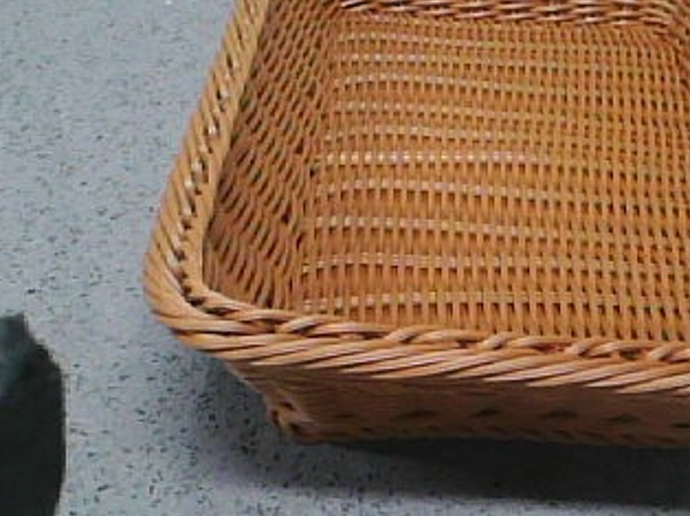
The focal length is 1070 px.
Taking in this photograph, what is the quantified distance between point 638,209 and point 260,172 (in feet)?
0.497

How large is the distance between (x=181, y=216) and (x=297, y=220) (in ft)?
0.287

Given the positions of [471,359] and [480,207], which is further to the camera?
[480,207]

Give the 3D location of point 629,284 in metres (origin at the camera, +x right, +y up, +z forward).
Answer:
(0.102, -0.010, 0.380)

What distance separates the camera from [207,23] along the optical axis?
0.549 meters

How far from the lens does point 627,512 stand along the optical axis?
12.47 inches

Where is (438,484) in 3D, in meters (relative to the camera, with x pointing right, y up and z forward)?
(0.028, -0.066, 0.323)

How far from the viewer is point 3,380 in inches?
3.60

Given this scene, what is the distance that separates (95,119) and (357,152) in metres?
0.117

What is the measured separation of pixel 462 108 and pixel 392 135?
4.1cm

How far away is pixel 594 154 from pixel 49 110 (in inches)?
9.26

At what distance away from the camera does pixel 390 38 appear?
0.522 meters

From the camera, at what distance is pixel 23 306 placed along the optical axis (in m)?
0.378

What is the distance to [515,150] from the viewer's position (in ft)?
1.465

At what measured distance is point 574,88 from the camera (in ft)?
1.613

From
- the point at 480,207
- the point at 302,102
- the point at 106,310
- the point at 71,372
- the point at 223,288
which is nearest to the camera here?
the point at 223,288

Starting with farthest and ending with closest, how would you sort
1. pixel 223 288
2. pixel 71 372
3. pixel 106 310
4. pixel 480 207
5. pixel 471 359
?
pixel 480 207
pixel 106 310
pixel 71 372
pixel 223 288
pixel 471 359

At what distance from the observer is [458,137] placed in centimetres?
45.2

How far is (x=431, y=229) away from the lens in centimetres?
40.1

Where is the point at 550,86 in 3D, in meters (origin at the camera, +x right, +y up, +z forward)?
(0.095, 0.079, 0.490)

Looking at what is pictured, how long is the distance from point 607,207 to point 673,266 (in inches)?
1.58

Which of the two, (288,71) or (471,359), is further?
(288,71)

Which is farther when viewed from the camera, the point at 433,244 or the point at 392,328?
the point at 433,244
